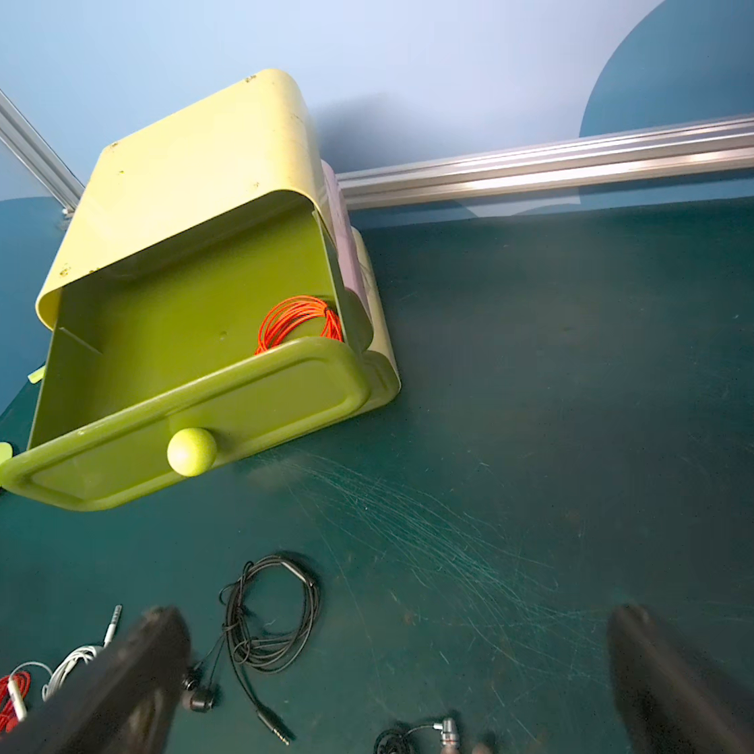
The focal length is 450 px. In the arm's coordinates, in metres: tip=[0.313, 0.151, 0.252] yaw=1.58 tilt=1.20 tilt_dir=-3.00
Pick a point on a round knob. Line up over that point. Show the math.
Round knob: pixel (191, 450)
Going straight down, the gripper lands at: (512, 750)
Error right in the picture: about -0.126 m
Error up in the picture: about 0.105 m
Picture right, in the arm's axes = (cos(yaw), sin(yaw)) = (cos(1.58), sin(1.58)) = (-0.009, 1.000)
Picture up, in the arm's axes = (-sin(yaw), cos(yaw)) = (-1.000, -0.009)
Move = error right * picture right + error up * picture up = -0.126 * (-0.009, 1.000) + 0.105 * (-1.000, -0.009) = (-0.104, -0.127) m
Target = tip + move = (0.313, 0.151) + (-0.104, -0.127) = (0.209, 0.024) m
Distance to move = sqrt((-0.104)^2 + (-0.127)^2) = 0.164 m
Lined up already (within 0.02 m)? 0.164 >= 0.02, so no
